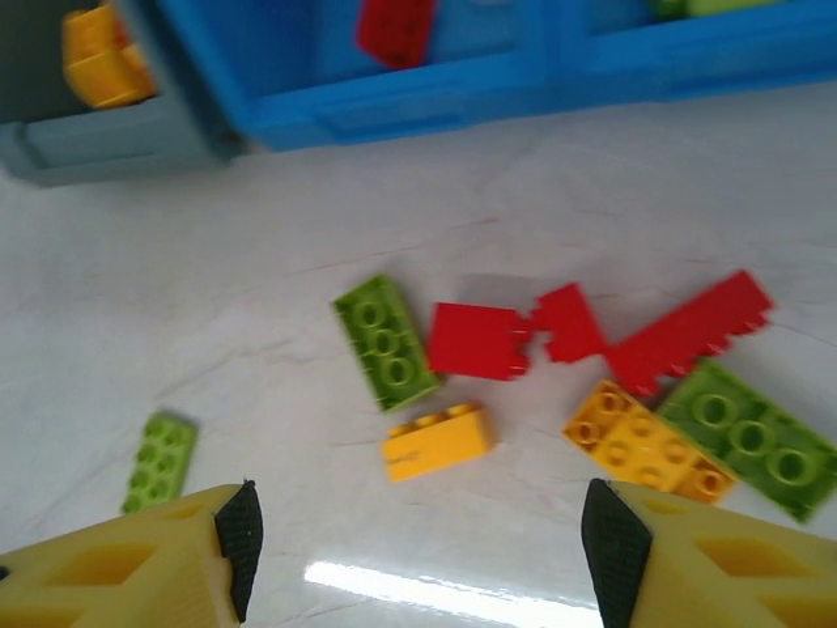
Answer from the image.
[request] To push the lime green lego near x=170, y=437 away from the red lego near x=734, y=306, which side of the lime green lego near x=170, y=437 does my hand go on, left or right, from the camera's view?
[reply] right
[request] Splitting the photo down the middle, which half would be wrong to throw away if the lime green lego near x=170, y=437 is needed, right or left?
[reply] left
[request] With x increasing rightward in the image, would sorting the list [the green brick near x=373, y=317, the red lego near x=734, y=306] by descending x leave it unchanged?
[reply] no
[request] If the arm drove the camera straight at either of the lime green lego near x=170, y=437 or the red lego near x=734, y=306 at the same speed, which would leave less time to stop before impact?
[reply] the red lego
